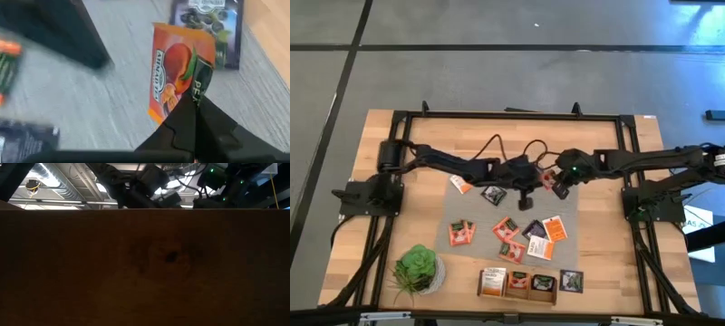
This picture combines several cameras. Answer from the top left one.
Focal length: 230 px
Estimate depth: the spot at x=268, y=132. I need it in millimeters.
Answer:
166
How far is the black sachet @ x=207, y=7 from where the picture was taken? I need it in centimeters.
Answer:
19.6
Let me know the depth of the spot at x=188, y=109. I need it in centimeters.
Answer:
8.8
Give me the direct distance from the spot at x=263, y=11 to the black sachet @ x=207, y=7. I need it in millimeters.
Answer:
49
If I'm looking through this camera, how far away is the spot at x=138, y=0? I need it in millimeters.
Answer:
219
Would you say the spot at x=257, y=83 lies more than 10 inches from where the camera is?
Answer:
nope
